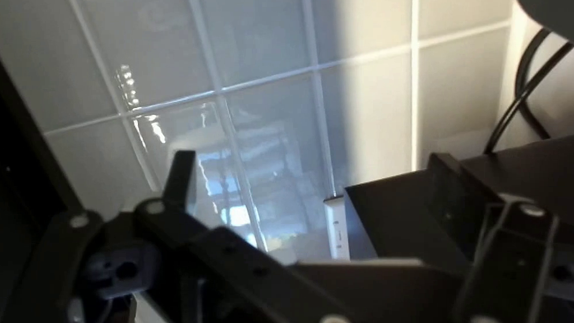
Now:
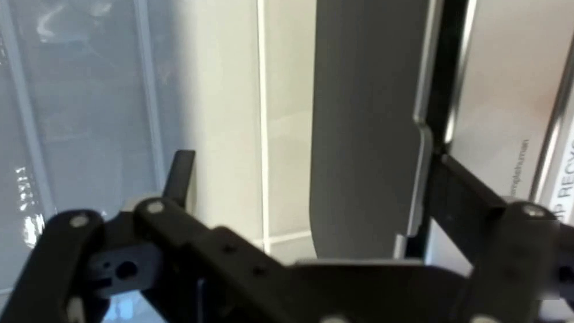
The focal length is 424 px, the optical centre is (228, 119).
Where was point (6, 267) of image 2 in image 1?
[168, 81]
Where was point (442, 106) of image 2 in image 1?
out of view
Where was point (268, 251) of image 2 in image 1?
[416, 57]
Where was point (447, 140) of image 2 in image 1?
out of view
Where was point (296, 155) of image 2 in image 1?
out of view
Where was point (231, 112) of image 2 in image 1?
out of view
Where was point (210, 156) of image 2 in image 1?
out of view
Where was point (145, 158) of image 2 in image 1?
out of view
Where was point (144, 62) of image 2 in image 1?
out of view
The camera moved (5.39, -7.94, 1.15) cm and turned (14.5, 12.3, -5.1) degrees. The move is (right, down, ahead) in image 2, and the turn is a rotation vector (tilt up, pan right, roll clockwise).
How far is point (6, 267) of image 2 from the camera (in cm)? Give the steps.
Same point in image 1: (168, 81)
Lens distortion: small
Without the rotation = (168, 81) rotated by (-14.5, -12.3, 5.1) degrees = (68, 180)
Shift in y = 180 − 267 = -87 px
Pixels from centre = 180 − 119 = 61 px
Depth = (focal length × move down − pixels from centre × move ahead) ÷ shift = (424 × (-7.94) − 61 × 1.15) ÷ (-87) = (-3366.56 − 70.15) ÷ (-87) = -3436.71 ÷ (-87) = 39.5 cm
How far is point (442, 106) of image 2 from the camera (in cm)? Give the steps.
Same point in image 1: out of view, so can't triangulate
Depth ≈ 15.3 cm
